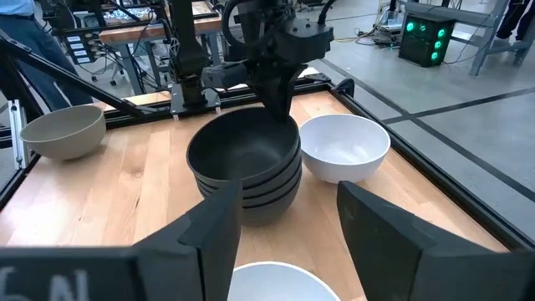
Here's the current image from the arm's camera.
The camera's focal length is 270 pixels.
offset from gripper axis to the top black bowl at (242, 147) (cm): 5.0 to the left and 9.5 down
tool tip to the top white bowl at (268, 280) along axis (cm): 11.3
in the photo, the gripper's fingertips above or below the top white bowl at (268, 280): above
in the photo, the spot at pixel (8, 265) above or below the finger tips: below
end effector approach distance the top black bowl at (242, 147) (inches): 12.3
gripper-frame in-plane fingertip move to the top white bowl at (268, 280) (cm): 0.9 to the left and 16.6 down
